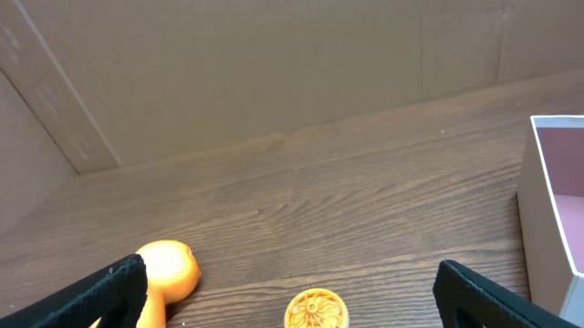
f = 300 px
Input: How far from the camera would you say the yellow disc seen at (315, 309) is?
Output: The camera is 23.6 cm from the yellow disc seen at (315, 309).
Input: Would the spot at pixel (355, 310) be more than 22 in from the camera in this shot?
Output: No
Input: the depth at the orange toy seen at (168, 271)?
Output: It's 27.8 cm away.
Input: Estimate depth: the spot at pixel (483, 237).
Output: 28.7 cm.
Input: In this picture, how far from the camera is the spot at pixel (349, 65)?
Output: Somewhere near 55.1 cm.
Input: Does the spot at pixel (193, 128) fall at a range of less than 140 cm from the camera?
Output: Yes
